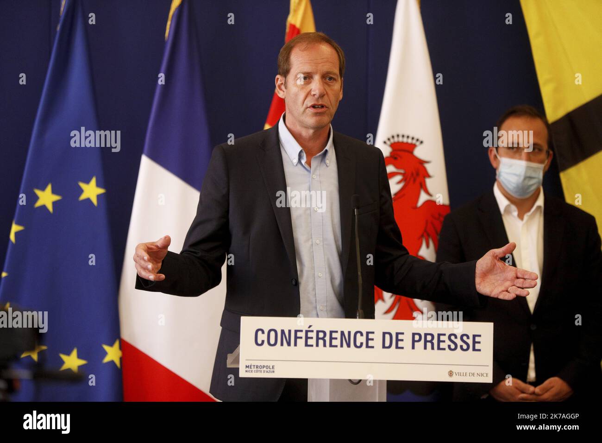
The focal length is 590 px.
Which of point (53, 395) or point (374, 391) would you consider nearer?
point (374, 391)

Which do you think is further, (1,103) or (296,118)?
(1,103)

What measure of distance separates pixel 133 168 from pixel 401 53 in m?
1.73

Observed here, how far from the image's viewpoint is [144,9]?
3596mm

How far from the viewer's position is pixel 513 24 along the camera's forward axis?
12.2 feet

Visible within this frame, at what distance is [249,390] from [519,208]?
6.34 ft

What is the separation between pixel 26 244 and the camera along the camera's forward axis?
10.1ft

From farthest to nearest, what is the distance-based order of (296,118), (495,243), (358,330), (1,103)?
1. (1,103)
2. (495,243)
3. (296,118)
4. (358,330)

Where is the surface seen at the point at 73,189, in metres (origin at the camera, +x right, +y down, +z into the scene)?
(-1.22, -0.17, 3.17)

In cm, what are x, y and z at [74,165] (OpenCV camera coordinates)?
(-121, -30, 317)

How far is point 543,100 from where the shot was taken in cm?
346

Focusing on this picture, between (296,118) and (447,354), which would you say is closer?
(447,354)

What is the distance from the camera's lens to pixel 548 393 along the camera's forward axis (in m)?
2.68

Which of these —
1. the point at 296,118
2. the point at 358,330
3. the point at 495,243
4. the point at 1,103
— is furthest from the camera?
the point at 1,103

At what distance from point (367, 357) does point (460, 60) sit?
2626 mm

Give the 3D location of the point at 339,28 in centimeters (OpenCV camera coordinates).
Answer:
(24, -119, 367)

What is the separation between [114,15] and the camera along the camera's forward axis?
3578 mm

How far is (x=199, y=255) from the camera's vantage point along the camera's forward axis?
201cm

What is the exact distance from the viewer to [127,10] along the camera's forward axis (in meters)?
3.59

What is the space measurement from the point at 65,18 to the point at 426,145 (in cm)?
212

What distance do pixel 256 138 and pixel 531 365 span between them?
68.9 inches

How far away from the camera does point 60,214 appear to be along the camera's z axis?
123 inches

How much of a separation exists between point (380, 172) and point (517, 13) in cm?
217
